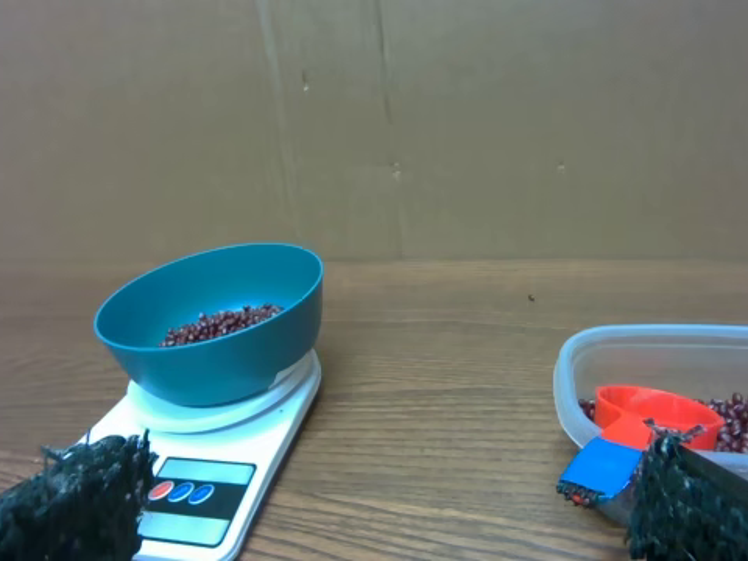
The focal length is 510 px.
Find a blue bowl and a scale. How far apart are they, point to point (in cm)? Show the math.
Blue bowl: pixel (209, 373), depth ≈ 32.3 cm
Scale: pixel (220, 444), depth ≈ 34.0 cm
Difference in the image plane ≈ 5.2 cm
Depth difference = 34.0 − 32.3 = 1.7 cm
Straight-line distance = √(difference in the image plane² + depth difference²) = √(5.2² + 1.7²) = 5.5 cm
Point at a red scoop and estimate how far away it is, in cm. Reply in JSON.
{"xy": [680, 418], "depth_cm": 28.1}
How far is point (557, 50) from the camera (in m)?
0.514
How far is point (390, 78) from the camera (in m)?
0.564
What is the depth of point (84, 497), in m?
0.077
